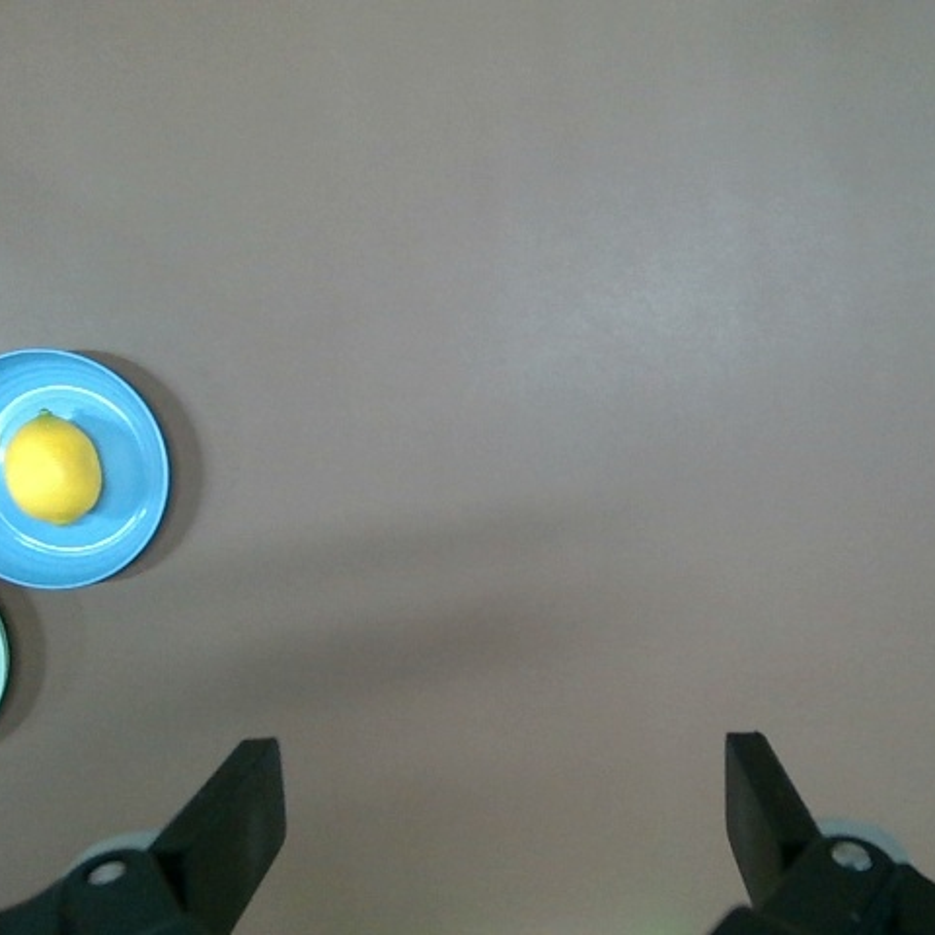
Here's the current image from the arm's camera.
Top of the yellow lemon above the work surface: 6 centimeters
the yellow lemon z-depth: 58 centimeters
